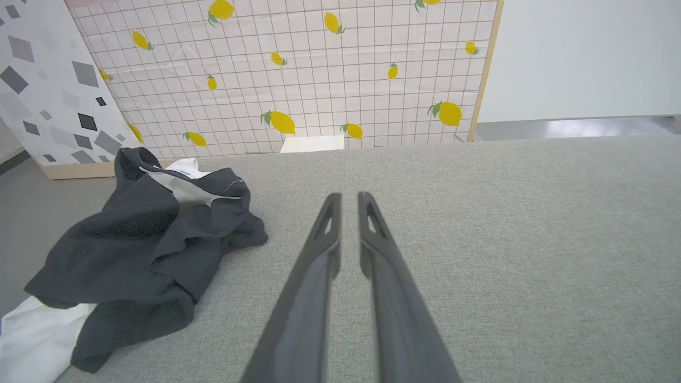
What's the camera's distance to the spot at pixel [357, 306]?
8.6 in or so.
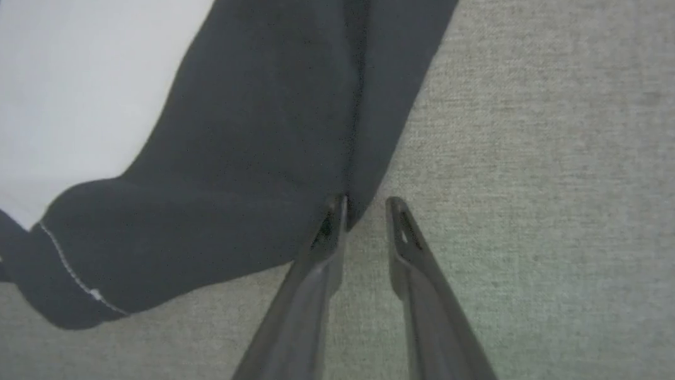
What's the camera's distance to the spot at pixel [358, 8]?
4.2 in or so.
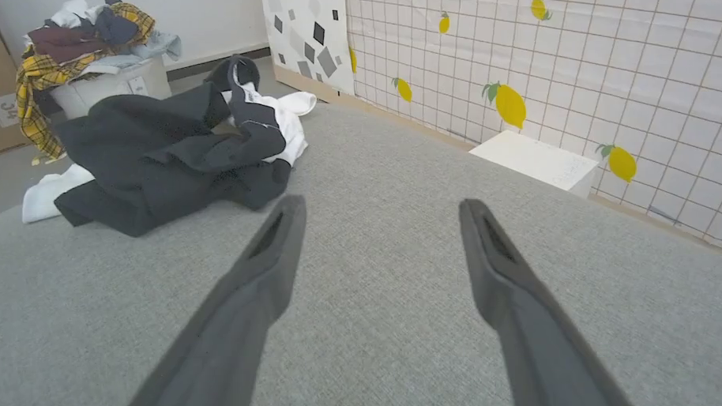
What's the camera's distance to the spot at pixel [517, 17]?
30.5 in or so.
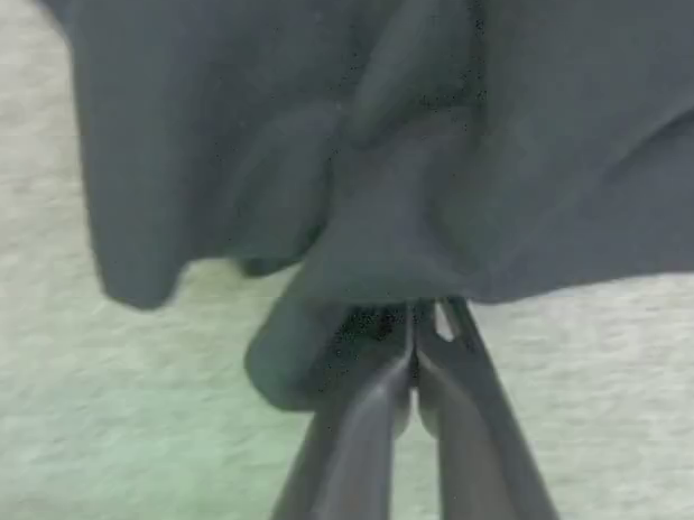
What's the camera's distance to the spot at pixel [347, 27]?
4.3 in or so.
